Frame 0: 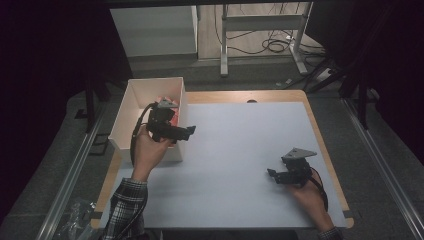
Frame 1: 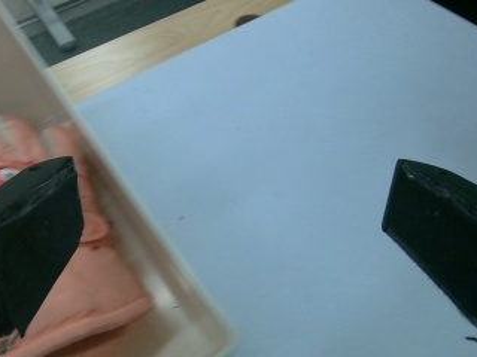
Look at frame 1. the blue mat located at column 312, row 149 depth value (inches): 13.0
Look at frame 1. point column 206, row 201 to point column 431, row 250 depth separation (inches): 8.2
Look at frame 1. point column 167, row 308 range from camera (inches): 9.5
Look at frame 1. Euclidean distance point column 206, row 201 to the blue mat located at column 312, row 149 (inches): 4.8
